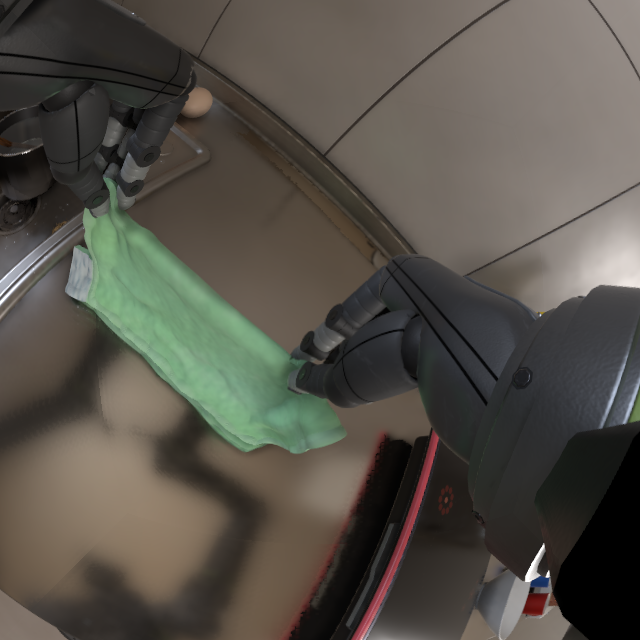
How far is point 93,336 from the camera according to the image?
172 mm

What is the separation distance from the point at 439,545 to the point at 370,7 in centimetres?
66.4

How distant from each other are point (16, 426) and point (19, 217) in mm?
417

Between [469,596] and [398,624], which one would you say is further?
[469,596]

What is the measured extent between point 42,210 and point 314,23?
1.670ft

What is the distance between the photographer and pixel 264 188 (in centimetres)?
34.0

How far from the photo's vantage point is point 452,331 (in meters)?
0.062

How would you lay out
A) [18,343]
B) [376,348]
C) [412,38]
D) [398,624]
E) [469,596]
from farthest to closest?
[469,596] → [412,38] → [398,624] → [18,343] → [376,348]

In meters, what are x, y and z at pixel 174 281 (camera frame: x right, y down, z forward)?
(-0.071, -0.019, 0.127)

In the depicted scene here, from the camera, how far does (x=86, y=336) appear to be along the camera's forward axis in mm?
169

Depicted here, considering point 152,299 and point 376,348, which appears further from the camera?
point 152,299

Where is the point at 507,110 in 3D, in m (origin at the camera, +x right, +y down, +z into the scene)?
(0.236, -0.264, 0.235)

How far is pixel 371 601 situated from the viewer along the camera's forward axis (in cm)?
17.6

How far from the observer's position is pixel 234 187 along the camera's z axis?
310mm

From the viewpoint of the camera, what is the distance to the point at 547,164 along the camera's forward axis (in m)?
0.255

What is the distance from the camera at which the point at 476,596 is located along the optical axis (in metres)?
0.247

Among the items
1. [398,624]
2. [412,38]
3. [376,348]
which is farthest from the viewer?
[412,38]

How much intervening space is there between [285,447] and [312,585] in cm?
16.8

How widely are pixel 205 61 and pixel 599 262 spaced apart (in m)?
0.726

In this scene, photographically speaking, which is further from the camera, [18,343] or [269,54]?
[269,54]

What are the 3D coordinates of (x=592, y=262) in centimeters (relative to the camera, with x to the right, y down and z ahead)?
(43.6, -9.2, 30.2)

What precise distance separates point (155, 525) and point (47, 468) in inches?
3.61

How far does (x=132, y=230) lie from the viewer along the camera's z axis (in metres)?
0.115
